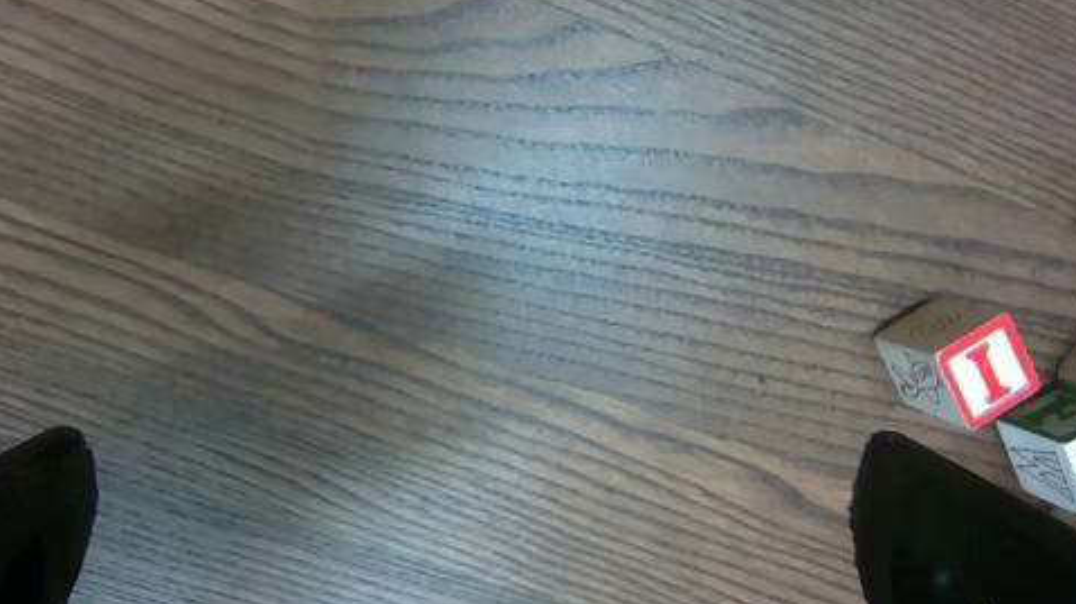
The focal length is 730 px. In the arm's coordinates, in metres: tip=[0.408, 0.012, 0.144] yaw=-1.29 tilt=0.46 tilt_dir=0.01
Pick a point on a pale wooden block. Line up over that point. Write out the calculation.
Pale wooden block: at (951, 346)
Spot straight below the gripper: (400, 309)
Gap right in the image ≈ 0.177 m
Gap up in the image ≈ -0.010 m
Image right, in the arm's axes = (cos(yaw), sin(yaw)) = (cos(-1.29), sin(-1.29)) = (0.277, -0.961)
Image up, in the arm's axes = (-sin(yaw), cos(yaw)) = (0.961, 0.277)
Move = gap right * image right + gap up * image up = 0.177 * (0.277, -0.961) + (-0.010) * (0.961, 0.277) = (0.039, -0.173) m
New position = tip + move = (0.408, 0.012) + (0.039, -0.173) = (0.447, -0.161) m
Length of the move = sqrt(0.039^2 + (-0.173)^2) = 0.177 m
Lined up already (within 0.02 m)? 0.177 >= 0.02, so no
